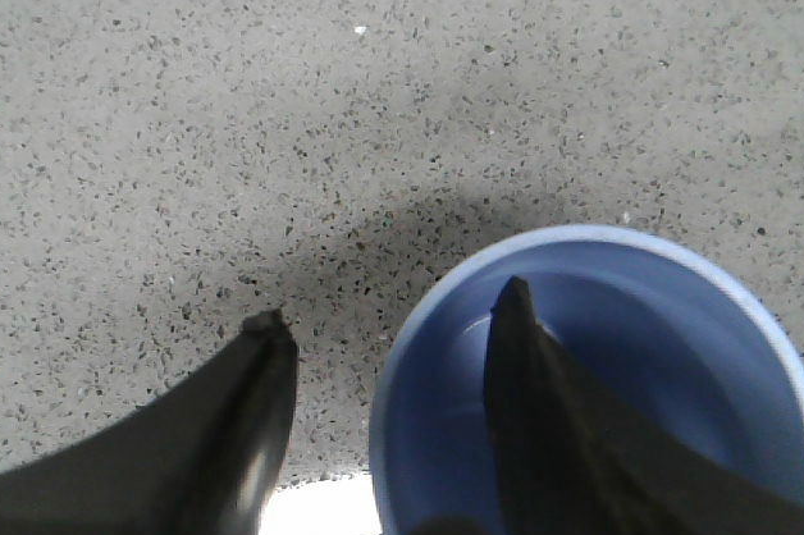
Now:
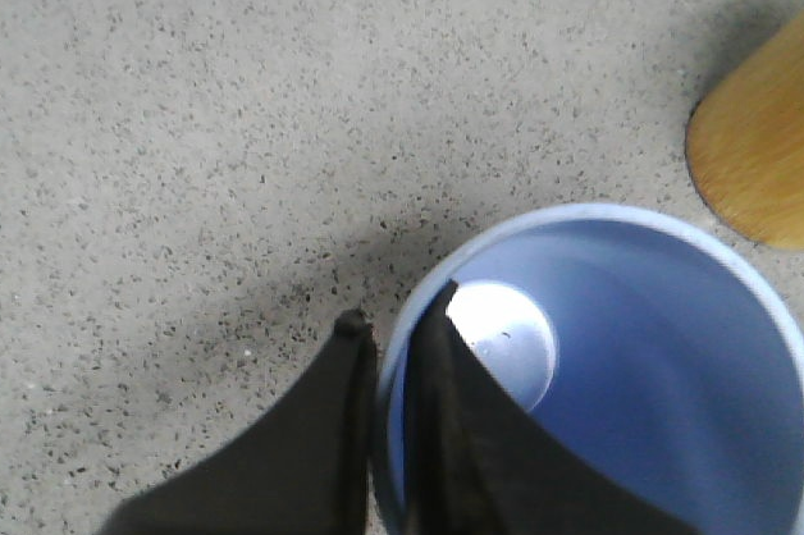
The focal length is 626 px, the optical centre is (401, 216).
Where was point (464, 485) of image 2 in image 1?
on the gripper
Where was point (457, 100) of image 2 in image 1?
out of view
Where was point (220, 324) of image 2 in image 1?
[791, 233]
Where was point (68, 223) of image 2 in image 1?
[645, 76]
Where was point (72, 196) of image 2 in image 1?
[653, 49]
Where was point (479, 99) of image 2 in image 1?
out of view
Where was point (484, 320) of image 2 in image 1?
out of view
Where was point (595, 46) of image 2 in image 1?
out of view
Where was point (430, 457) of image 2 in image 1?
on the gripper
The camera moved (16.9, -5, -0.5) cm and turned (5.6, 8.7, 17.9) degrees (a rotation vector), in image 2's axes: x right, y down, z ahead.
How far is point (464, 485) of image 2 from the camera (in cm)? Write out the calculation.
Same point in image 1: it moves with the camera, so can't triangulate
Depth ≈ 7.3 cm
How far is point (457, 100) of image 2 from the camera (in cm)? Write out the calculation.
Same point in image 1: out of view, so can't triangulate
Depth ≈ 27.1 cm
